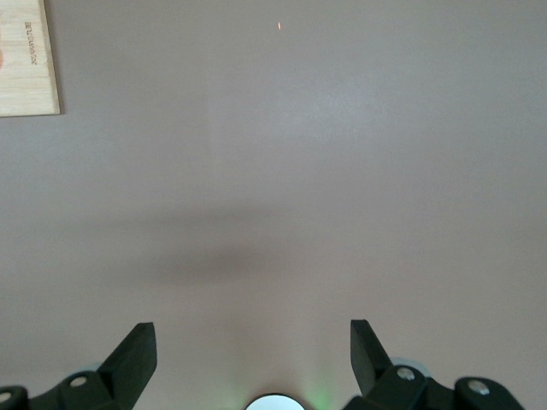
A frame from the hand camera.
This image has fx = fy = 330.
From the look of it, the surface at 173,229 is 65.2 cm from the camera.
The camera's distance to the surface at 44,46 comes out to 59.0 cm.
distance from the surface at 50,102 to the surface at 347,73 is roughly 54.8 cm
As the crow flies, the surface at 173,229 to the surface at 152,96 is 25.4 cm.
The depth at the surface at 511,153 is 62.1 cm.
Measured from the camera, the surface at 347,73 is 60.3 cm away.
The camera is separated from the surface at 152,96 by 61.4 cm.
